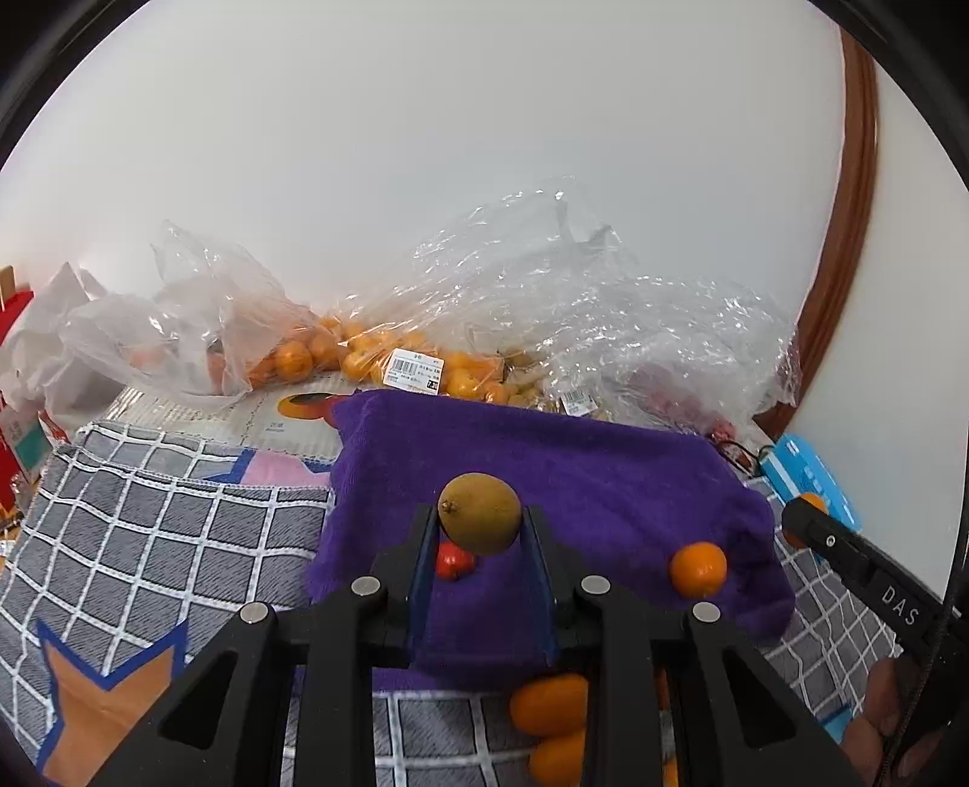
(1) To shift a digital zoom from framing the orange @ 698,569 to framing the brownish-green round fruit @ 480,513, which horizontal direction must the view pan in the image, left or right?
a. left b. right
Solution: a. left
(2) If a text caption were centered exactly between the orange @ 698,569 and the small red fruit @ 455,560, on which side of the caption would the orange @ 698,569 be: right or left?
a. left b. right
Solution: b. right
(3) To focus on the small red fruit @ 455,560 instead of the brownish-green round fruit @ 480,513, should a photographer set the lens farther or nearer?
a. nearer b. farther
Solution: b. farther
